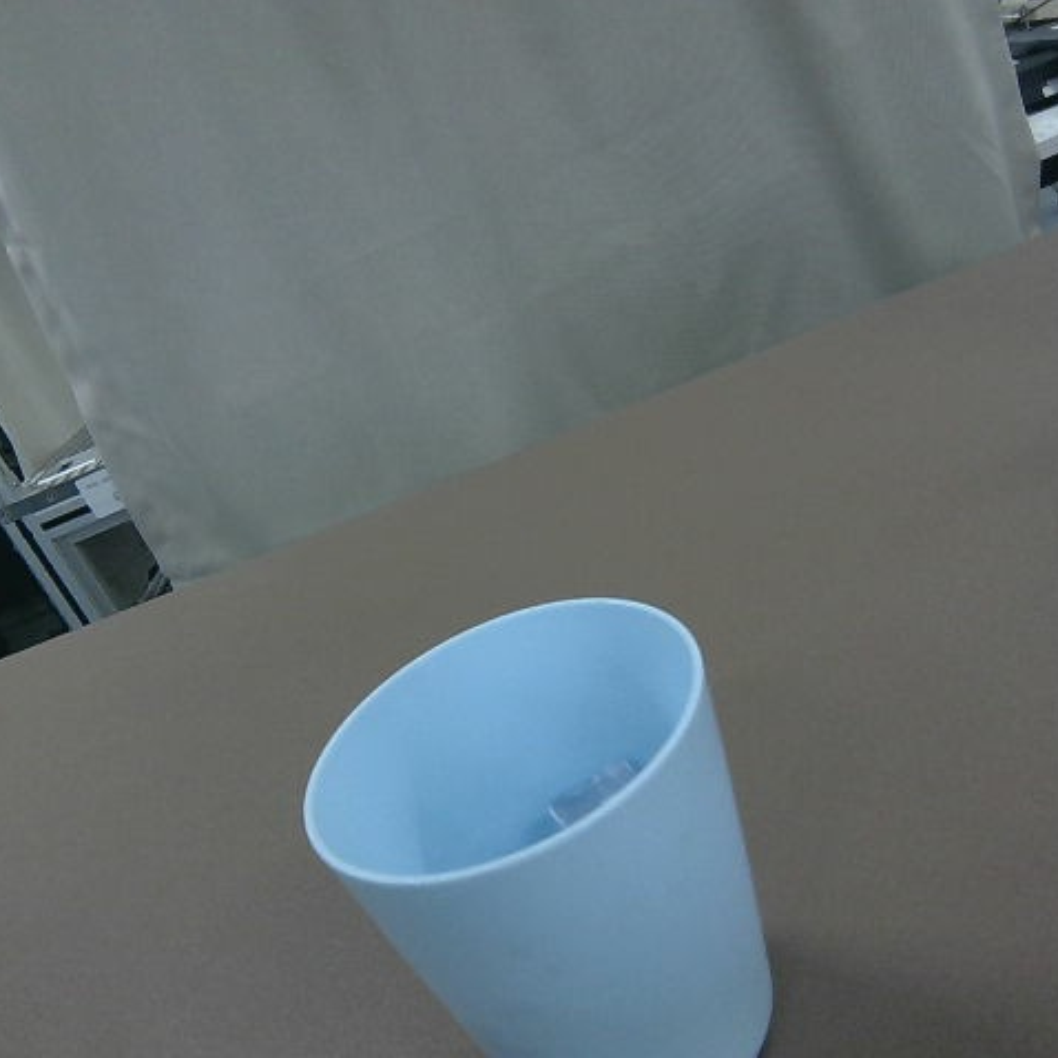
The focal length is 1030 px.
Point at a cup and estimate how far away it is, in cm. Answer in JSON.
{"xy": [523, 804], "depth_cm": 22.6}
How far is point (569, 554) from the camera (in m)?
0.43
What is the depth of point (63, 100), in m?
0.97
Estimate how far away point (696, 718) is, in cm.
16.9
